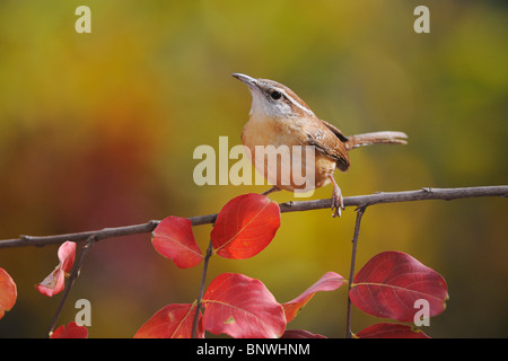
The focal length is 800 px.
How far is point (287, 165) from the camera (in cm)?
61.6
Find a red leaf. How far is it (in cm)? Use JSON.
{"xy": [397, 287], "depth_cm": 44.5}
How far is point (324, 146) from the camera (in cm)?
66.5
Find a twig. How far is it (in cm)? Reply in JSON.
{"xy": [352, 267], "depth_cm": 45.9}
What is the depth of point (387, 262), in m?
0.45
